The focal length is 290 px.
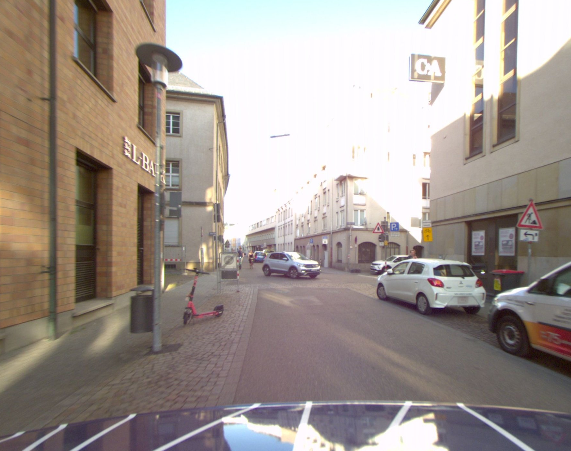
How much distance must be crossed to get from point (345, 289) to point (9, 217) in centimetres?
1159

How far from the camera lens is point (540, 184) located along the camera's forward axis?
295 inches

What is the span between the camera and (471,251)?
410 inches

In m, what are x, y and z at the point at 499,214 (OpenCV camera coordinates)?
(6.87, -0.33, 8.90)

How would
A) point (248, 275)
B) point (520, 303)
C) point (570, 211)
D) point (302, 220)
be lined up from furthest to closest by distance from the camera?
1. point (302, 220)
2. point (248, 275)
3. point (570, 211)
4. point (520, 303)

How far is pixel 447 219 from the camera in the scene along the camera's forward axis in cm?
1169

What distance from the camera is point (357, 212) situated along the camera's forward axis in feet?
88.3

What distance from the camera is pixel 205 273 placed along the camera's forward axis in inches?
859

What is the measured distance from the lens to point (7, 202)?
4786mm

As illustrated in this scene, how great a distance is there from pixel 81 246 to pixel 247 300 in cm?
501

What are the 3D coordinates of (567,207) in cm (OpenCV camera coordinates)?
(693, -44, 670)

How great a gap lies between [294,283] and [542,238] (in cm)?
1033

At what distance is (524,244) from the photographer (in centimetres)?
715

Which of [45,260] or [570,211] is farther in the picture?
[570,211]

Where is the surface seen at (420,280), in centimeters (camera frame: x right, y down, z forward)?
(364, 148, 748)

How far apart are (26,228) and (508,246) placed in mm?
11667

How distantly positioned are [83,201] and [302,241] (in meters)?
34.4

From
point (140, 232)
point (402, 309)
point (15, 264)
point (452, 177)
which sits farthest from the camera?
point (452, 177)

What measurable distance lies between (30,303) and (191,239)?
1803 cm

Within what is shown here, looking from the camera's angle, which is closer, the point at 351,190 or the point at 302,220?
the point at 351,190

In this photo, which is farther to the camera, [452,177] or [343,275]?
[343,275]

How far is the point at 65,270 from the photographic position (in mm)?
5795

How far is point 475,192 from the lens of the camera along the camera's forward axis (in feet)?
33.1
